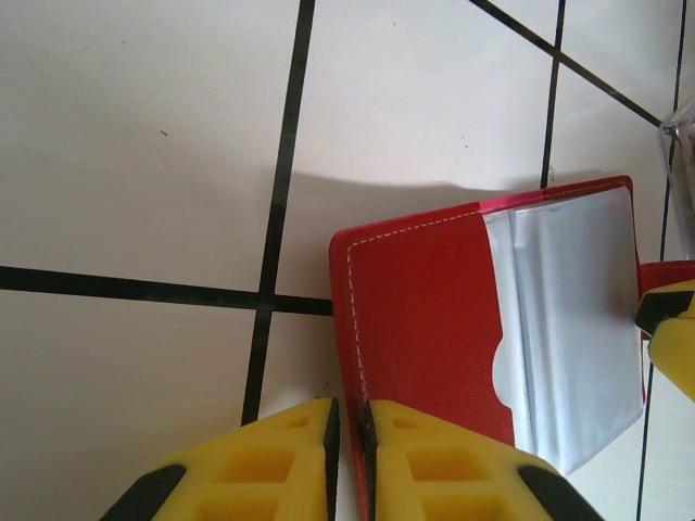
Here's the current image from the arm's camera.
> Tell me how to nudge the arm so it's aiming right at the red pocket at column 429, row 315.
2.0 centimeters right, 1.2 centimeters up.
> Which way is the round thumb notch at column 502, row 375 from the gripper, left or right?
Right.
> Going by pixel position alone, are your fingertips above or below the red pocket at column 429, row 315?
Below.
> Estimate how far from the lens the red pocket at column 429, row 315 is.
~10.9 centimeters.
